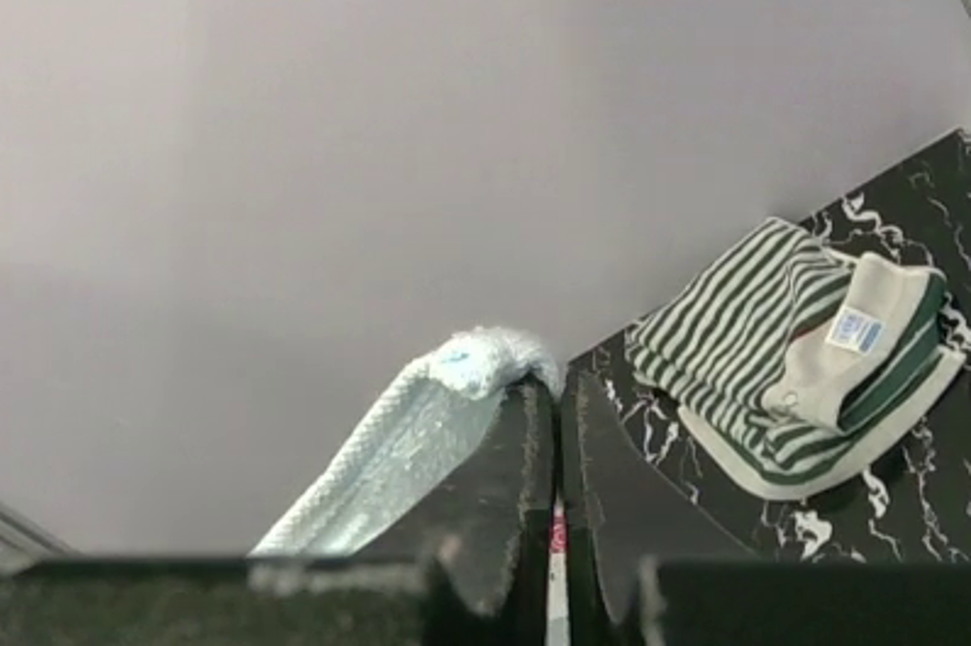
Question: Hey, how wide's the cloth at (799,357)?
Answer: 22.6 centimetres.

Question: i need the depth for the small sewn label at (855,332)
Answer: 74.4 centimetres.

